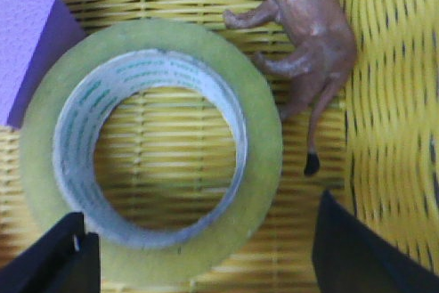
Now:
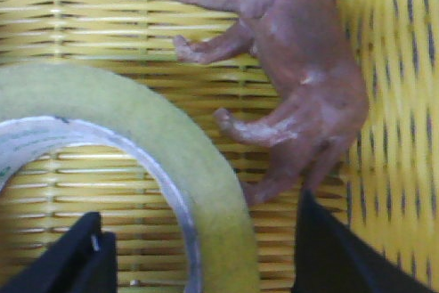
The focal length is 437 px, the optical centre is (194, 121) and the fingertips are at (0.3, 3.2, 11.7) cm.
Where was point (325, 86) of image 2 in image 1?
[326, 36]
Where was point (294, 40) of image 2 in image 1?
[305, 6]
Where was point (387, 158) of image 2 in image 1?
[370, 87]
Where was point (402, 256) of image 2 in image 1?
[380, 149]
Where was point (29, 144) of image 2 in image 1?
[133, 78]
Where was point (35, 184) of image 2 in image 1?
[129, 114]
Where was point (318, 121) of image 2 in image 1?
[322, 60]
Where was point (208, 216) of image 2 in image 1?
[251, 105]
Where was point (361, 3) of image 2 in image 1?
out of view
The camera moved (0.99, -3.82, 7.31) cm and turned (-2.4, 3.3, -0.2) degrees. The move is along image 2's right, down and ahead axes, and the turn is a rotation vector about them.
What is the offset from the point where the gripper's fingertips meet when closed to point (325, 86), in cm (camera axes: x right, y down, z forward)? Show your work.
In image 1: (326, 36)
Lens distortion: small
With the camera's turn undone = (326, 36) rotated by (2.4, -3.3, 0.2) degrees = (300, 19)
Parallax in y = 19 - 86 = -67 px
Pixels from centre = 19 - 121 = -102 px
Depth = (focal length * move down - pixels from centre * move ahead) / parallax = (437 * (-3.82) - (-102) * 7.31) / (-67) = (-1669.34 - (-745.62)) / (-67) = -923.72 / (-67) = 13.8 cm
Right of the camera = (x - centre x) * depth / focal length = (325 - 194) * 13.8 / 437 = 4.1 cm
Down from the camera = (y - centre y) * depth / focal length = (86 - 121) * 13.8 / 437 = -1.1 cm
From the fingertips = (right, down, depth) - fingertips = (4.1, -1.1, 13.8) - (0.3, 3.2, 11.7) = (3.8, -4.3, 2.1) cm
If I closed now, would that point be between the fingertips? no
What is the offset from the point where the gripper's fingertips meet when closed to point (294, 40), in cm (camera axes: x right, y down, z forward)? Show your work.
In image 1: (305, 6)
Lens distortion: small
With the camera's turn undone = (305, 6) rotated by (2.4, -3.3, 0.2) degrees = (280, -12)
Parallax in y = -12 - 40 = -52 px
Pixels from centre = -12 - 121 = -133 px
Depth = (focal length * move down - pixels from centre * move ahead) / parallax = (437 * (-3.82) - (-133) * 7.31) / (-52) = (-1669.34 - (-972.23)) / (-52) = -697.11 / (-52) = 13.4 cm
Right of the camera = (x - centre x) * depth / focal length = (294 - 194) * 13.4 / 437 = 3.1 cm
Down from the camera = (y - centre y) * depth / focal length = (40 - 121) * 13.4 / 437 = -2.5 cm
From the fingertips = (right, down, depth) - fingertips = (3.1, -2.5, 13.4) - (0.3, 3.2, 11.7) = (2.8, -5.7, 1.7) cm
If I closed now, would that point be between the fingertips? no
